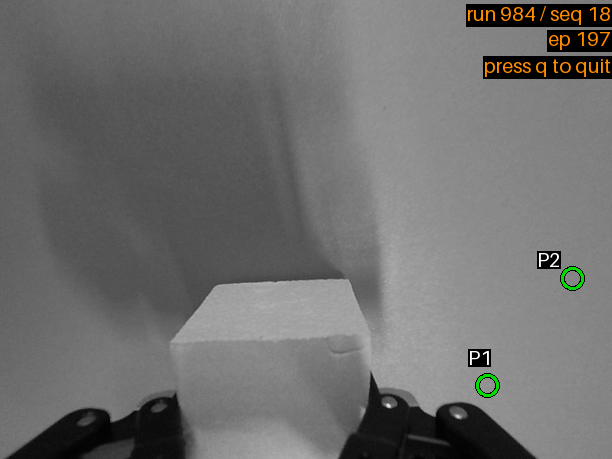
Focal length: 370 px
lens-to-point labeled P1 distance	18 cm.
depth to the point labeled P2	17 cm.
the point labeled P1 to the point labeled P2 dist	7 cm.
